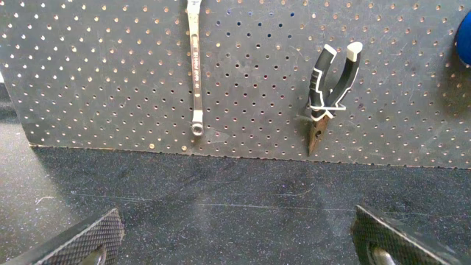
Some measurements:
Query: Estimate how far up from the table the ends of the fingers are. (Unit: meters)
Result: The tool tip's height over the table is 0.148 m.
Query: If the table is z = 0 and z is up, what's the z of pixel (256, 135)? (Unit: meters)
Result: Pixel (256, 135) is 0.042 m above the table.
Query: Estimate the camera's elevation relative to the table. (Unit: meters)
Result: The camera is 0.227 m above the table.
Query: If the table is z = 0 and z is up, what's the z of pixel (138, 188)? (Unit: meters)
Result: Pixel (138, 188) is 0.000 m above the table.
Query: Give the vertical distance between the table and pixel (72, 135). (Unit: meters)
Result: Measured up from the table, pixel (72, 135) is at 0.025 m.
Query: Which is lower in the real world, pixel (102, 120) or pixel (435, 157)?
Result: The one that's lower is pixel (435, 157).
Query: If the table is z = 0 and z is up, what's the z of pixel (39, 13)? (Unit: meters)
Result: Relative to the table, the height of pixel (39, 13) is 0.198 m.
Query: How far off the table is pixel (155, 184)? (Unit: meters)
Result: Relative to the table, the height of pixel (155, 184) is 0.000 m.
